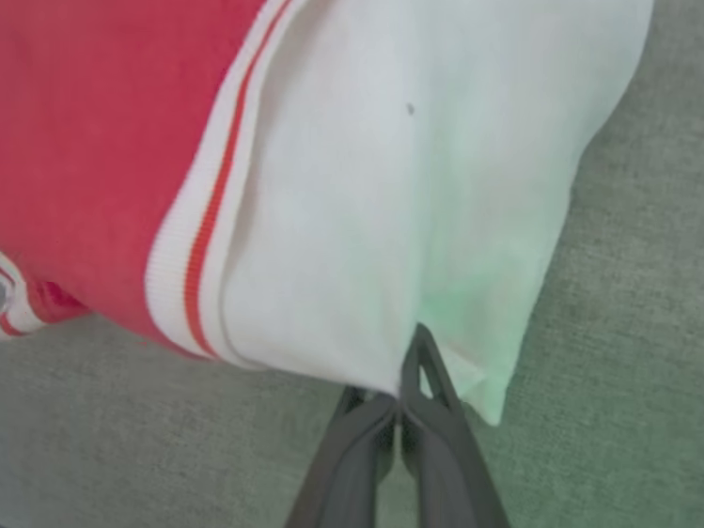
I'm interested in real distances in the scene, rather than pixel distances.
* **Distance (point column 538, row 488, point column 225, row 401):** 9 cm
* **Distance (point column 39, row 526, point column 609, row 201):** 20 cm
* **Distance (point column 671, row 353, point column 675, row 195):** 4 cm
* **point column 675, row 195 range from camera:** 10 cm
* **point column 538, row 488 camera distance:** 11 cm
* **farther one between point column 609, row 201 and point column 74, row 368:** point column 74, row 368
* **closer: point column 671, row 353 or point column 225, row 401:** point column 671, row 353
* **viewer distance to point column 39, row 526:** 15 cm
